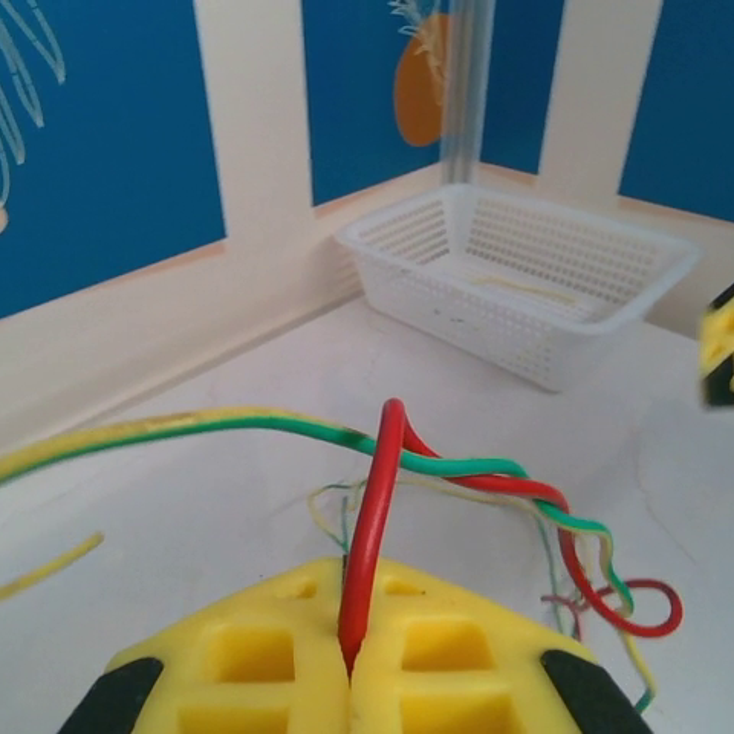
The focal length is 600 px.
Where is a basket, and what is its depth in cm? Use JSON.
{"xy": [531, 283], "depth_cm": 79.7}
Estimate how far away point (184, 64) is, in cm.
54.8
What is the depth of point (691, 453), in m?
0.542
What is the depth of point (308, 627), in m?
0.071
